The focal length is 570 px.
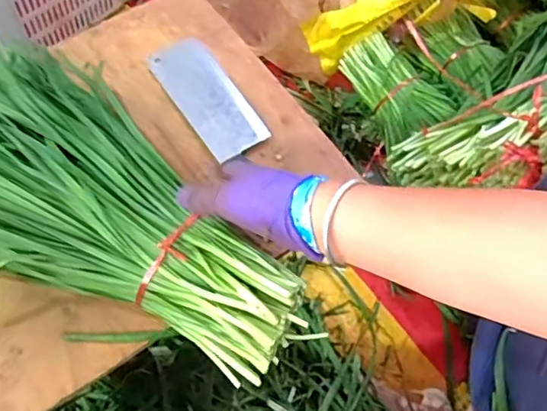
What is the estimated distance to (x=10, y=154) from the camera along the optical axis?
534 mm

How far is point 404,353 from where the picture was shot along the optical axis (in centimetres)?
79.9

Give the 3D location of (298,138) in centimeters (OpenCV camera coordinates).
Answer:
(2.8, -7.4, 63.2)

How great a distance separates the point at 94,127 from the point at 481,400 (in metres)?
0.446

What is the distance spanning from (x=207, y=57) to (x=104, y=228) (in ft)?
0.907

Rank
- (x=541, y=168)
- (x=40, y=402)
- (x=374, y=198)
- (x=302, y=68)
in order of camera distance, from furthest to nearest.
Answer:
(x=302, y=68)
(x=541, y=168)
(x=40, y=402)
(x=374, y=198)

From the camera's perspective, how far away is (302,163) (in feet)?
2.013

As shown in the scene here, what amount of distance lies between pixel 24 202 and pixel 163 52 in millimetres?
265

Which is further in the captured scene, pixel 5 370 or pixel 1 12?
pixel 1 12

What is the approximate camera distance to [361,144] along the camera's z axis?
3.055 feet

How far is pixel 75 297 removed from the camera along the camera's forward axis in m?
0.537

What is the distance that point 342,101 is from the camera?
1.004 meters

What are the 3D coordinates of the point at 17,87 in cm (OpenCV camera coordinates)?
(-26.3, -12.1, 58.0)

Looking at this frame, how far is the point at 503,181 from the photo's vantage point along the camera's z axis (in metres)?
0.641

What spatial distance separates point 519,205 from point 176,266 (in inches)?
10.97

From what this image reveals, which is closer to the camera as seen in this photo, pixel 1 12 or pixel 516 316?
pixel 516 316

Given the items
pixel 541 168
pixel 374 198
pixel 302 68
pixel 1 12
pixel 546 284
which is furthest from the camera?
pixel 302 68

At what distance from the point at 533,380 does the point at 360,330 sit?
36.2cm

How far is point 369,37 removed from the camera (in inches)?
34.39

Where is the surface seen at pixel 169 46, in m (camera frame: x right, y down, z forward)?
(-0.125, -0.191, 0.684)

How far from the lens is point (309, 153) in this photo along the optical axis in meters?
0.621

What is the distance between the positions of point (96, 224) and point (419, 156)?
45.2 cm
